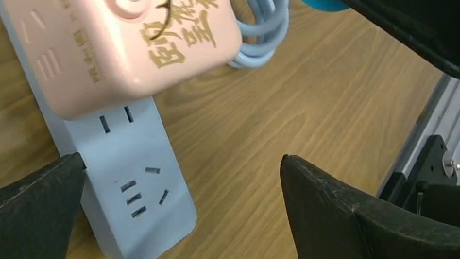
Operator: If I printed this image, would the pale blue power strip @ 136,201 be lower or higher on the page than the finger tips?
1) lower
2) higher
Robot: 1
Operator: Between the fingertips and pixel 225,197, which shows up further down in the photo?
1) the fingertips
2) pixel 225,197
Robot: 2
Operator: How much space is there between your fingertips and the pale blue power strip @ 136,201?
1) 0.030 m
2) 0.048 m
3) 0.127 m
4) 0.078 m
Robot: 1
